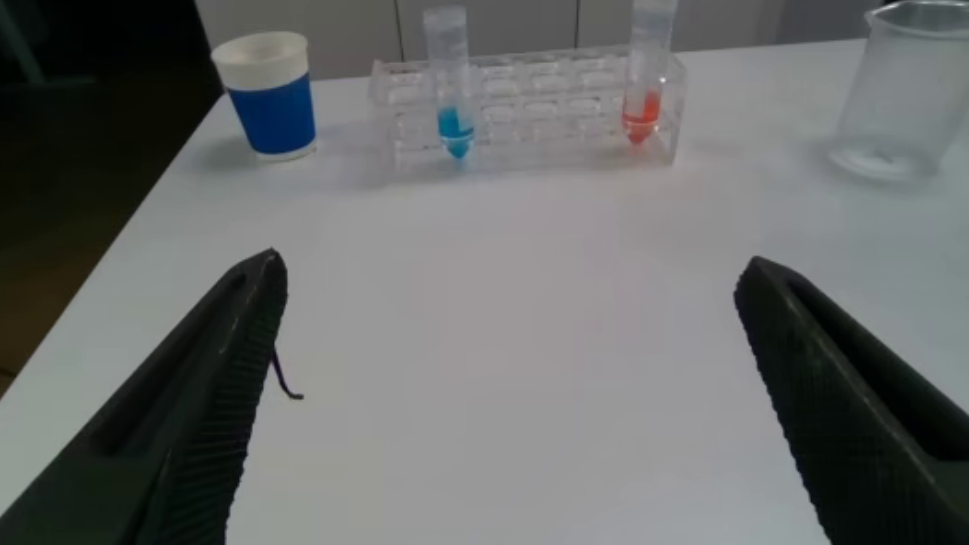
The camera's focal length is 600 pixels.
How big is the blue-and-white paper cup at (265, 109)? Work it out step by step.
True size ≈ 10.9 cm
Edge pixels: (258, 33), (270, 159)
Size in pixels = √((270 − 258)² + (159 − 33)²) = 127 px
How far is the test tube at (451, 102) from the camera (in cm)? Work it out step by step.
True size ≈ 10.8 cm
Edge pixels: (444, 8), (456, 157)
Size in pixels = √((456 − 444)² + (157 − 8)²) = 149 px
Distance = focal length × true size / size in pixels = 600 × 10.8 / 149 = 43.5 cm
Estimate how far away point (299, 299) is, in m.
0.383
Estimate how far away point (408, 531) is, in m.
0.260
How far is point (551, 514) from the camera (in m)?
0.261
